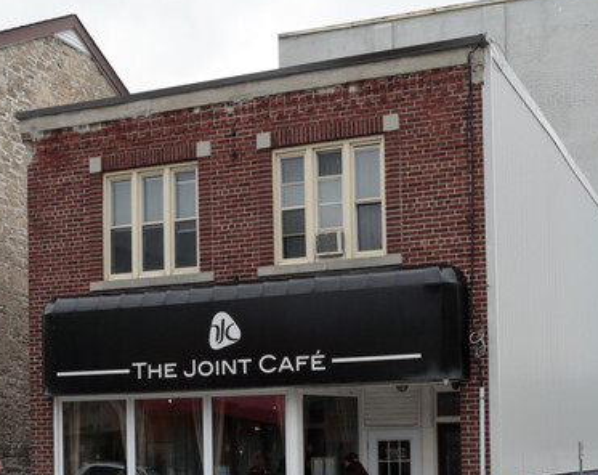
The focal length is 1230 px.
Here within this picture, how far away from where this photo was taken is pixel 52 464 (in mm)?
18659

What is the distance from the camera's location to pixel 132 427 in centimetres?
1806

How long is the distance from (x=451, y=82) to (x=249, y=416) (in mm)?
5399

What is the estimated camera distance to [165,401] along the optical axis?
58.6ft

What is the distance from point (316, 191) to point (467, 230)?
2379 millimetres

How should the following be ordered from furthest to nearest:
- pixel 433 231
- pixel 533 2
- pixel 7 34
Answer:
pixel 533 2 → pixel 7 34 → pixel 433 231

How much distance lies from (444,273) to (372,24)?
16744 millimetres

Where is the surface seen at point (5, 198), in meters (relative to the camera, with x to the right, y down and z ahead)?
(-5.56, -0.74, 23.67)

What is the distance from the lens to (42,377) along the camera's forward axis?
18.8m

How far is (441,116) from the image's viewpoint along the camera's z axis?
16.3 m

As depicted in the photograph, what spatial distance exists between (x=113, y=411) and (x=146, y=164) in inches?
146

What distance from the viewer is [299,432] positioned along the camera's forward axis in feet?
54.8

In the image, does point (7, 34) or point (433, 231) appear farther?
point (7, 34)

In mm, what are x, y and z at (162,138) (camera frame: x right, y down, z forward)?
(-2024, -1467, 18461)

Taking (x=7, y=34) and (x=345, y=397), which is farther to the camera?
(x=7, y=34)

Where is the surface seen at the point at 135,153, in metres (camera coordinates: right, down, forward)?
(-2.45, -1.26, 18.60)

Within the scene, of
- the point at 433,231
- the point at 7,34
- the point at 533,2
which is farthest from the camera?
the point at 533,2

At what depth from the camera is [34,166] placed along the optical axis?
19552 millimetres

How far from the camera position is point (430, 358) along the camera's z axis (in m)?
15.4

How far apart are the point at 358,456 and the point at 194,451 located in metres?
2.35

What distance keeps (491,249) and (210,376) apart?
4.27 m

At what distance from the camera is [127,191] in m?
18.9

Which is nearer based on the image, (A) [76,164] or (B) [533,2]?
(A) [76,164]
